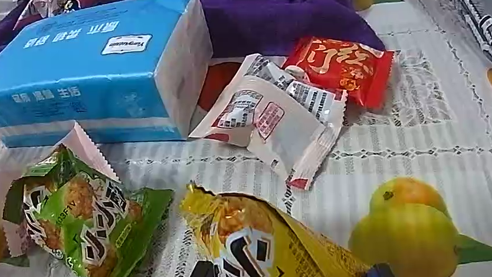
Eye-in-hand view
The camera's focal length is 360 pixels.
- Seen from the camera, does reaching the red packet at pixel (330, 64) from its right put the hand between the blue tissue pack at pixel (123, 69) and the red packet at pixel (330, 64)?
- No.
- Assuming the lens faces north, is the red packet at pixel (330, 64) east or west of the blue tissue pack?
- East.
- After the wrist spins the camera 360 degrees about its viewing axis, where does the green packet at pixel (100, 226) appear, right or left?
- Left.
- Which has less clearance from the photo's top edge, the green packet at pixel (100, 226) or the red packet at pixel (330, 64)?
- The red packet.
- Moving sideways, through which edge could the green packet at pixel (100, 226) leave the frame after the shorter trip: right or left?
- Left.
- Consider two claims. First: the green packet at pixel (100, 226) is farther from the lens than the red packet at pixel (330, 64). Second: the red packet at pixel (330, 64) is farther from the lens than the green packet at pixel (100, 226). Which one is correct, the second claim or the first claim?
- The second claim.
